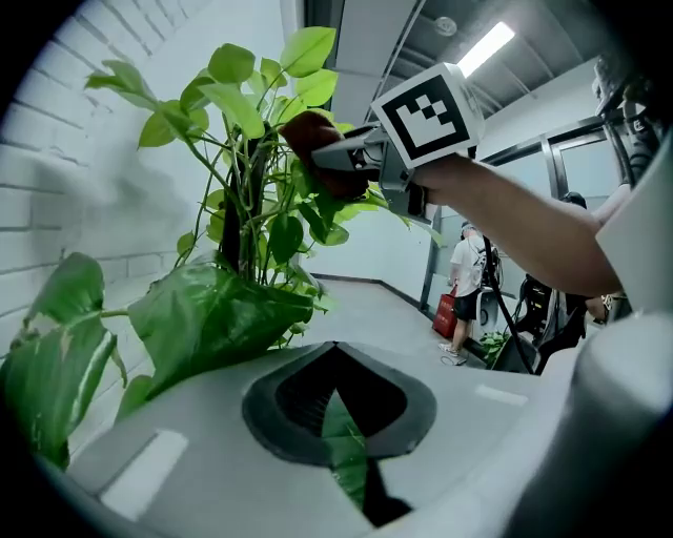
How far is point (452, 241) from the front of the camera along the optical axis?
7.830 ft

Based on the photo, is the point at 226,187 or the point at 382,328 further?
the point at 382,328

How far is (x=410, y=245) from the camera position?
11.517ft

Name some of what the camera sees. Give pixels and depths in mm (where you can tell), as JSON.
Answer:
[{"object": "cloth", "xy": [314, 142], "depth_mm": 174}, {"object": "person", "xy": [467, 283]}, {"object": "red bag", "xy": [445, 312], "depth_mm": 2028}, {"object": "green leaf", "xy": [342, 435]}]

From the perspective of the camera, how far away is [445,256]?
8.284 ft

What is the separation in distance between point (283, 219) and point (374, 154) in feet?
0.54

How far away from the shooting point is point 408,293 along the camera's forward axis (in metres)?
3.35

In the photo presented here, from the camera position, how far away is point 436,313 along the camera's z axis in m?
2.18

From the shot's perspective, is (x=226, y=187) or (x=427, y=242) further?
(x=427, y=242)

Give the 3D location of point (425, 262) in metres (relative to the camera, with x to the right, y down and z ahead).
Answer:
(1.774, -0.041, 2.942)

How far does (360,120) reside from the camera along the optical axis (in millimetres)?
1942

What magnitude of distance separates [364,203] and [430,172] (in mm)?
146

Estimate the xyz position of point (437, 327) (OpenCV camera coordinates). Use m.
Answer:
(1.556, 0.974, 2.109)

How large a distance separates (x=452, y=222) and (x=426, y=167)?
308.8 centimetres

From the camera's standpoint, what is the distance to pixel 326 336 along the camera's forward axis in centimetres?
179.2

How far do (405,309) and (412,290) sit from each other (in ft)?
1.71

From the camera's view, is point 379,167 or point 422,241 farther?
point 422,241

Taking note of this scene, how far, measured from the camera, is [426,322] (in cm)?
243.1
